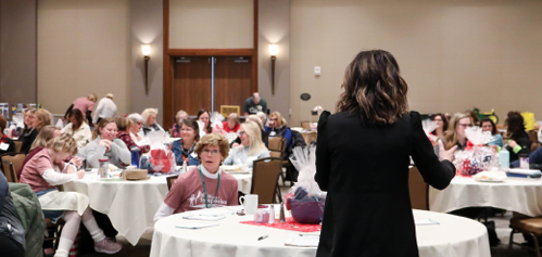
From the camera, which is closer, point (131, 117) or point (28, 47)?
point (131, 117)

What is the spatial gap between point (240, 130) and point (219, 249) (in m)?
4.12

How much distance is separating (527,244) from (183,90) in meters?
11.2

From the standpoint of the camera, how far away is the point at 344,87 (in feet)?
8.42

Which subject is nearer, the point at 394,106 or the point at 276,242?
the point at 394,106

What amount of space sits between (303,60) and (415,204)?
35.1 ft

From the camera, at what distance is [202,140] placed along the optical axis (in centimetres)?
463

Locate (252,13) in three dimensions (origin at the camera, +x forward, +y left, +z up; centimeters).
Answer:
(1592, 41, 255)

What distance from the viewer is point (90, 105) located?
49.0 ft

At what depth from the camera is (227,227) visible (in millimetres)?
3596

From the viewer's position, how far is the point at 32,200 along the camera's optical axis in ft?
13.1

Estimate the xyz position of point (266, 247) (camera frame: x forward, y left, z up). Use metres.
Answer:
(3.09, 0.02, -0.52)

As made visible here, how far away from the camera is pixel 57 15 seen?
16.1 meters

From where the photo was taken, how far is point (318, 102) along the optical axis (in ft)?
53.1

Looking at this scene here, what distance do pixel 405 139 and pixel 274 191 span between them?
133 inches

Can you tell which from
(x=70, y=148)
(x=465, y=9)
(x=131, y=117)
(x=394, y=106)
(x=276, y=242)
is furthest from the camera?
(x=465, y=9)

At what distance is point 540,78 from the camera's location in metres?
16.1

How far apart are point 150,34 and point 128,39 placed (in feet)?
2.14

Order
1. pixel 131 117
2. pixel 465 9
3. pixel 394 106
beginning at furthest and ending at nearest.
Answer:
pixel 465 9
pixel 131 117
pixel 394 106

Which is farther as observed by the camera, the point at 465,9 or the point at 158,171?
the point at 465,9

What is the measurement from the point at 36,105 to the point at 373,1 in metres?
7.91

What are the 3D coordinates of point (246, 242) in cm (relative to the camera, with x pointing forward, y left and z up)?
(319, 11, -51)

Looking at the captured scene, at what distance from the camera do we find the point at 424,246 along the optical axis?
3157 millimetres
